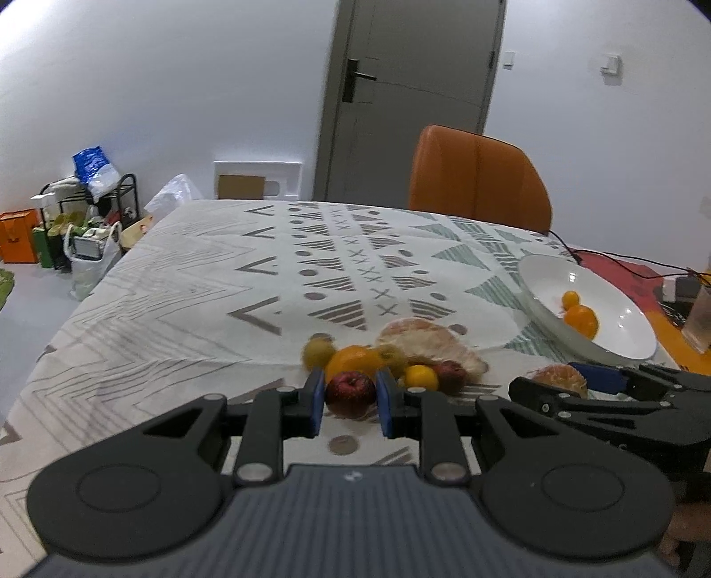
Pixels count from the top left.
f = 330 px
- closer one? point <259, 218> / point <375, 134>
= point <259, 218>
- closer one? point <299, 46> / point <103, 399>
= point <103, 399>
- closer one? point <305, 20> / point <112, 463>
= point <112, 463>
